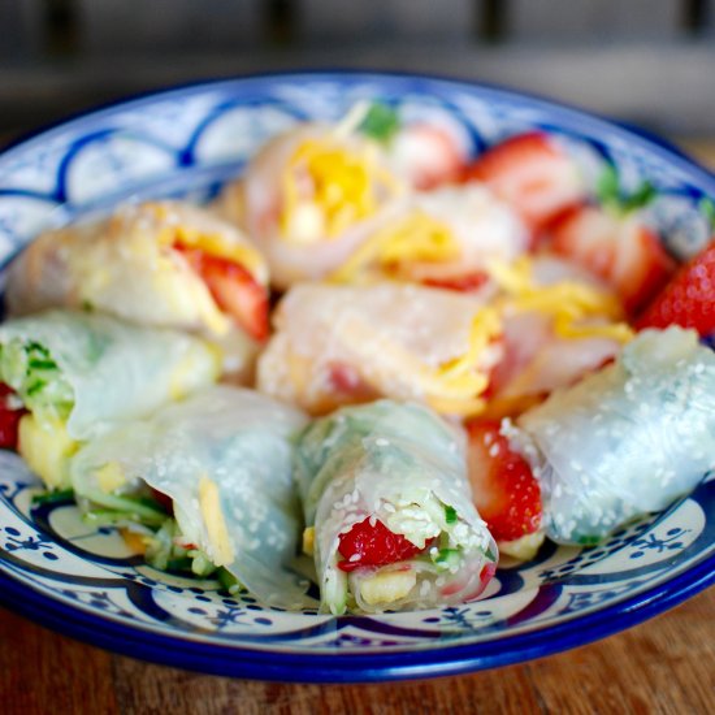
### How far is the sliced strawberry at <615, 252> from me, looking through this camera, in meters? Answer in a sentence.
Measured from the camera, the sliced strawberry at <615, 252> is 0.53m away.

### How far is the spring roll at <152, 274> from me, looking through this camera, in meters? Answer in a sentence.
Measured from the camera, the spring roll at <152, 274> is 0.47m away.

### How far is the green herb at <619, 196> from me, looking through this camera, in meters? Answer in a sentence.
Measured from the camera, the green herb at <619, 196> is 0.55m away.

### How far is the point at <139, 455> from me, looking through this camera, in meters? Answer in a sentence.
Measured from the camera, the point at <139, 455> is 0.43m away.

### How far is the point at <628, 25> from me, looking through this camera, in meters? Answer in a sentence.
Measured from the camera, the point at <628, 25> is 0.67m away.

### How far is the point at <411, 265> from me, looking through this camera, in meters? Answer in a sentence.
Measured from the camera, the point at <411, 265> is 0.51m away.

